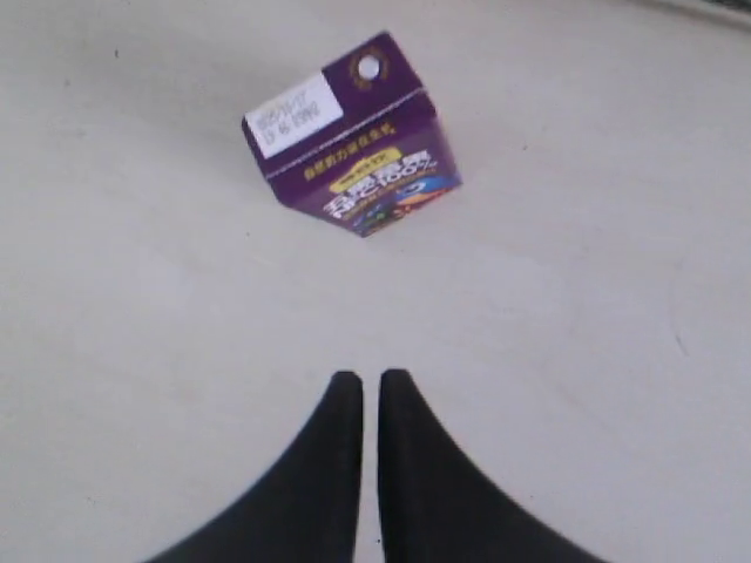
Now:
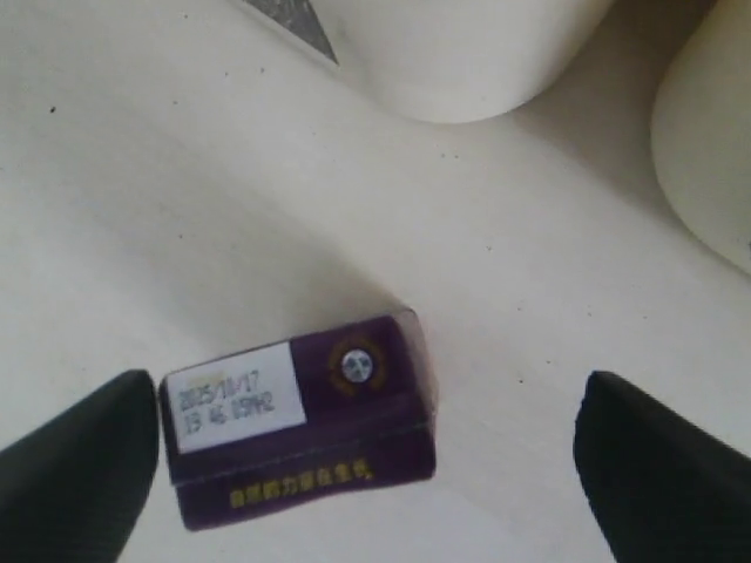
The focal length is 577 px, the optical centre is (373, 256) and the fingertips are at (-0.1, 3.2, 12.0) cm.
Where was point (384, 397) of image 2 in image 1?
[390, 82]
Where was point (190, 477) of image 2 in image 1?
[276, 170]
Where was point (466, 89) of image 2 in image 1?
out of view
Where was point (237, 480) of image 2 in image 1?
[307, 162]
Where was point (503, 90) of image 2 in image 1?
out of view
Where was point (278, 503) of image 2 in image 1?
[338, 168]
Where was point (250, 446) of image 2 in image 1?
[310, 140]
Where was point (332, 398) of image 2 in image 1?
[357, 94]
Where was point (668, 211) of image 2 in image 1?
out of view
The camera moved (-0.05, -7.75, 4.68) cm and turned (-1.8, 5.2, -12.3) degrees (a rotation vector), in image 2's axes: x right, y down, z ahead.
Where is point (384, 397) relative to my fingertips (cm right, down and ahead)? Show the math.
In image 1: (390, 82)
Lens distortion: small
Corrected for the turn = (390, 82) rotated by (1.8, -5.2, 12.3) degrees = (377, 65)
Disparity in y = 65 − 397 = -332 px
Pixels from centre = 65 − 256 = -191 px
Depth = (focal length × move down − pixels from centre × move ahead) ÷ disparity = (577 × (-7.75) − (-191) × 4.68) ÷ (-332) = (-4471.75 − (-893.88)) ÷ (-332) = -3577.87 ÷ (-332) = 10.8 cm
Right of the camera = (x − centre x) × depth ÷ focal length = (384 − 373) × 10.8 ÷ 577 = 0.2 cm
Down from the camera = (y − centre y) × depth ÷ focal length = (397 − 256) × 10.8 ÷ 577 = 2.6 cm
Offset = (right, down, depth) − fingertips = (0.2, 2.6, 10.8) − (-0.1, 3.2, 12.0) = (0.3, -0.6, -1.2) cm
If I closed now, would that point be between the fingertips? yes
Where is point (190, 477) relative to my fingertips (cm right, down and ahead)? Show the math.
In image 1: (276, 170)
Lens distortion: small
Corrected for the turn = (276, 170) rotated by (1.8, -5.2, 12.3) degrees = (244, 125)
Disparity in y = 125 − 477 = -352 px
Pixels from centre = 125 − 256 = -131 px
Depth = (focal length × move down − pixels from centre × move ahead) ÷ disparity = (577 × (-7.75) − (-131) × 4.68) ÷ (-352) = (-4471.75 − (-613.08)) ÷ (-352) = -3858.67 ÷ (-352) = 11.0 cm
Right of the camera = (x − centre x) × depth ÷ focal length = (190 − 373) × 11.0 ÷ 577 = -3.5 cm
Down from the camera = (y − centre y) × depth ÷ focal length = (477 − 256) × 11.0 ÷ 577 = 4.2 cm
Offset = (right, down, depth) − fingertips = (-3.5, 4.2, 11.0) − (-0.1, 3.2, 12.0) = (-3.4, 1.0, -1.0) cm
If I closed now, would that point be between the fingertips? maybe
